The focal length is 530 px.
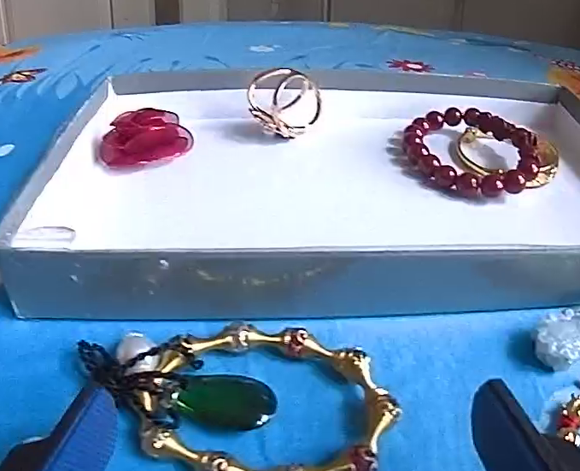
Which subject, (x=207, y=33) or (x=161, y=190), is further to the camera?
(x=207, y=33)

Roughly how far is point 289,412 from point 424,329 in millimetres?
59

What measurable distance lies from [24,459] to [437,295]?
0.459ft

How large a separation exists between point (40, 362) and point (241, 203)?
4.43 inches

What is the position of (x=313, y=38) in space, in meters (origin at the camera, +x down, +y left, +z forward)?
(-0.185, -0.021, 0.471)

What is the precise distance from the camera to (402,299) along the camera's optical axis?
17.7 cm

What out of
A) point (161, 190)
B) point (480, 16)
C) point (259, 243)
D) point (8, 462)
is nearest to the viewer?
point (8, 462)

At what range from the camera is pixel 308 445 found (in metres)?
0.14

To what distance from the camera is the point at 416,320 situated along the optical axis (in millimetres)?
182

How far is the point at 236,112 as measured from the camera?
303mm

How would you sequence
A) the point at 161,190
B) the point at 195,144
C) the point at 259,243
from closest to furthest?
the point at 259,243 < the point at 161,190 < the point at 195,144

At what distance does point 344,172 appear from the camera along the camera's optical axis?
26.0 centimetres

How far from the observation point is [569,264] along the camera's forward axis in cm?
17.0

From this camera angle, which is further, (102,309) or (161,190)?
(161,190)

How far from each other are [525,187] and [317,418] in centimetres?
17.1

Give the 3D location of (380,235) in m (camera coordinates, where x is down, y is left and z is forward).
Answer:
(0.000, -0.038, 0.218)

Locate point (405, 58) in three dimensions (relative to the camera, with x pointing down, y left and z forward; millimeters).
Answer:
(-155, -100, 437)

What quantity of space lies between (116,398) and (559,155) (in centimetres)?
27.3

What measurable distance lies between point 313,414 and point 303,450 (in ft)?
0.04

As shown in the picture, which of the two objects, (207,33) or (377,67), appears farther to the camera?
(207,33)

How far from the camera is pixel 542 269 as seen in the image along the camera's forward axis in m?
0.17

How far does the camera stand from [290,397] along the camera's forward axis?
155 millimetres

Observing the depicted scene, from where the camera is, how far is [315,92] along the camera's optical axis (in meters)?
0.28
